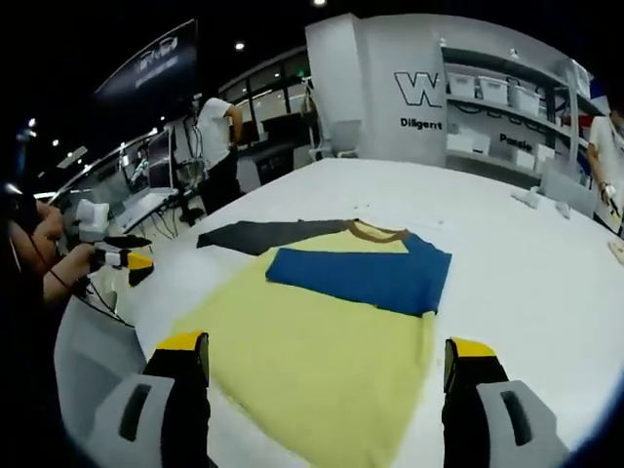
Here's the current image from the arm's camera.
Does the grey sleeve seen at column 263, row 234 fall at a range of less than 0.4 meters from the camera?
No

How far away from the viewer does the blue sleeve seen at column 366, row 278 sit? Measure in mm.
321

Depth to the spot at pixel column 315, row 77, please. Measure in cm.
199.2

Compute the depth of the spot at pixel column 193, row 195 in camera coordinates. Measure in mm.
3420

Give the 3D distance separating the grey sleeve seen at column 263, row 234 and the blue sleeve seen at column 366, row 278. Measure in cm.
27.8

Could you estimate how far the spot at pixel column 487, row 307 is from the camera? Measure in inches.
9.0

